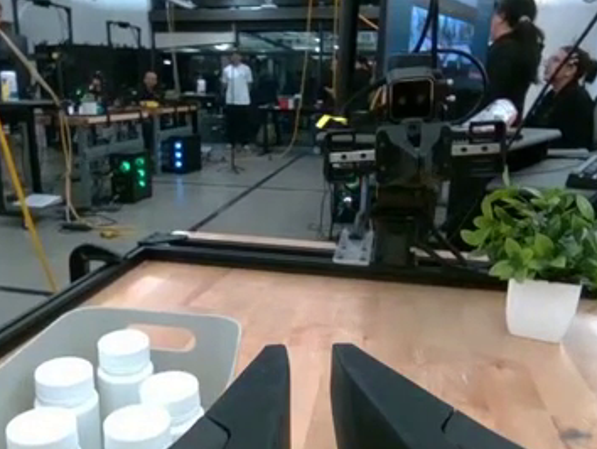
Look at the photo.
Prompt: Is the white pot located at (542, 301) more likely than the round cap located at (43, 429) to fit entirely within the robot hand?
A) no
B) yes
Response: A)

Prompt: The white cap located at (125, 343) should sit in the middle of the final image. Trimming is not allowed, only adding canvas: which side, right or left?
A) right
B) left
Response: B)

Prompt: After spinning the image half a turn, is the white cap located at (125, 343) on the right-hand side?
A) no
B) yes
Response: B)

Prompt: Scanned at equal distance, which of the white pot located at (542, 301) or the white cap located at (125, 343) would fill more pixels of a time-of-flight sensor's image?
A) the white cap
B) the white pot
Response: B)

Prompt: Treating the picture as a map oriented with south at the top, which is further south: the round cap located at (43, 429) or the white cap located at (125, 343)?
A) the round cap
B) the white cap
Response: B)

